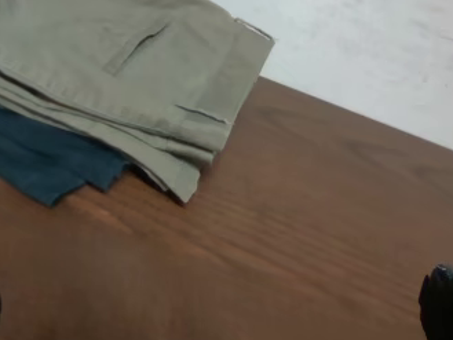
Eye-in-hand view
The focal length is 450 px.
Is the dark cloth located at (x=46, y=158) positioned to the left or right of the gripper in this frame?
Left, that's it.
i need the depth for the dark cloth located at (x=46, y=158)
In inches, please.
Estimated at 12.5 in.
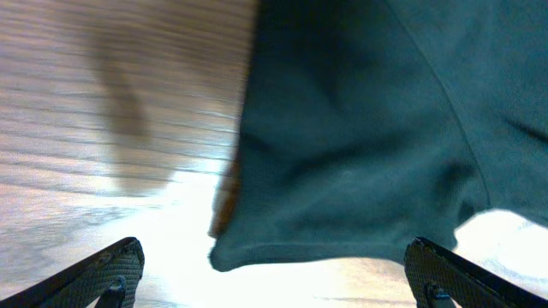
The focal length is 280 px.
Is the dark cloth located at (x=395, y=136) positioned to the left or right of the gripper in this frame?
Right, that's it.
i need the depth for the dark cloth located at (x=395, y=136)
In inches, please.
Estimated at 6.2 in.
